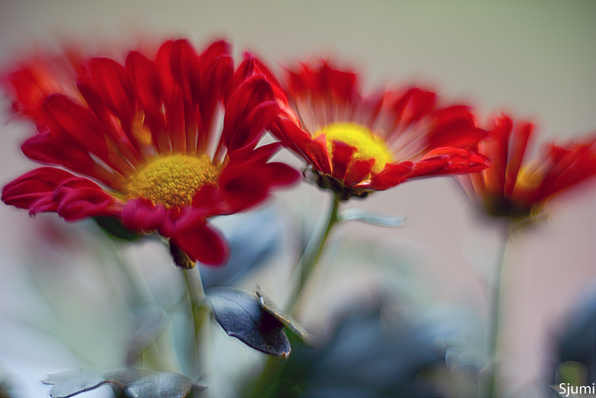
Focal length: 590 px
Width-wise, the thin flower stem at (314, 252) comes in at 3 millimetres.
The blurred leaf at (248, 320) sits 88 millimetres from the camera.
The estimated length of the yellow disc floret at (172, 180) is 17 millimetres.
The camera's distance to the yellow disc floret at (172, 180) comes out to 106 millimetres.
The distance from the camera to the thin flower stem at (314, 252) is 113 millimetres.
